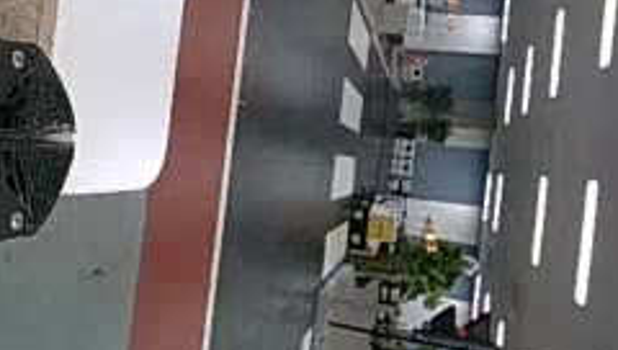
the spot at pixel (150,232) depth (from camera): 8 ft
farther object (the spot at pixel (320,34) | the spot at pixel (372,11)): the spot at pixel (372,11)
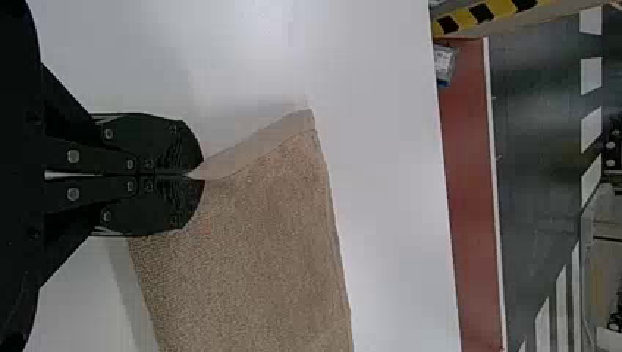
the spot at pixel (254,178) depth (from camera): 1 ft
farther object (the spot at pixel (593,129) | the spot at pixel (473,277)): the spot at pixel (593,129)
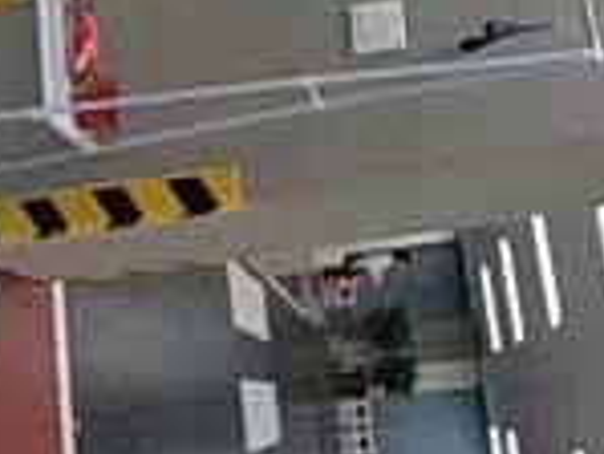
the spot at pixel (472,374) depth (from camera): 49 ft
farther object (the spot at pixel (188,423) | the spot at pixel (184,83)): the spot at pixel (188,423)
